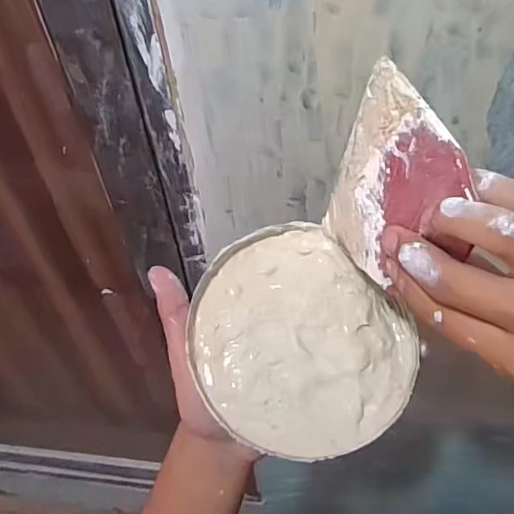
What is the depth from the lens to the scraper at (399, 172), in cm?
28.3
